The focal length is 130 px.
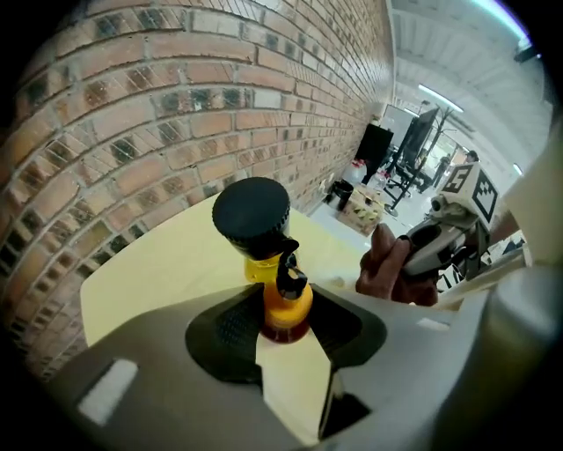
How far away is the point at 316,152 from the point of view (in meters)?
0.77

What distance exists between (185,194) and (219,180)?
4.27 inches

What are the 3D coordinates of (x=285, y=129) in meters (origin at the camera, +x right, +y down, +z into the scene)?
(0.008, -0.357, 0.456)

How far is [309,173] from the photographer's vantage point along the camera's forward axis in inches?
33.52

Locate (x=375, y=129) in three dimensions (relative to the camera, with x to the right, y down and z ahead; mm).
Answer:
(1370, -1373, 1507)

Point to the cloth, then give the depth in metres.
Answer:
(385,271), 0.138 metres

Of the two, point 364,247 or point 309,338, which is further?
point 364,247

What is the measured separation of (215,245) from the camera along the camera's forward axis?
26.2 centimetres

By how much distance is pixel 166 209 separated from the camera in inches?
10.84

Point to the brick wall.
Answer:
(132, 122)

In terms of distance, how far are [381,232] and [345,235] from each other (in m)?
1.30

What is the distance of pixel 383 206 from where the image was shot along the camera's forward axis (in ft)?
4.33

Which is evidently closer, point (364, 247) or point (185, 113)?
point (185, 113)

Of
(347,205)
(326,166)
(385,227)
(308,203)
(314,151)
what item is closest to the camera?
(385,227)

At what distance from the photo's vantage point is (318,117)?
0.57 meters

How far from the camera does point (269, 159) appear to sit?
19.40 inches

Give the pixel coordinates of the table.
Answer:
(158, 263)

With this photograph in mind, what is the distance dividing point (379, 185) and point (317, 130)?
1.75 meters

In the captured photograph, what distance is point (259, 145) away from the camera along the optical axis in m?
0.41
